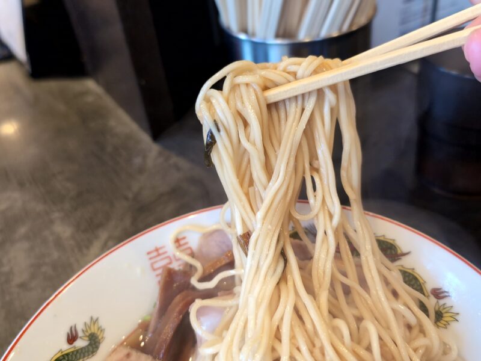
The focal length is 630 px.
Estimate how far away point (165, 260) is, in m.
0.318
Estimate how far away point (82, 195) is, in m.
0.410
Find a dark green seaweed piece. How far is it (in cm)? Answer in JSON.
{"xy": [210, 146], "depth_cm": 27.3}
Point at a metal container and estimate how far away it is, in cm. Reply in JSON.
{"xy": [299, 46], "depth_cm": 36.4}
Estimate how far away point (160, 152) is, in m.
0.444
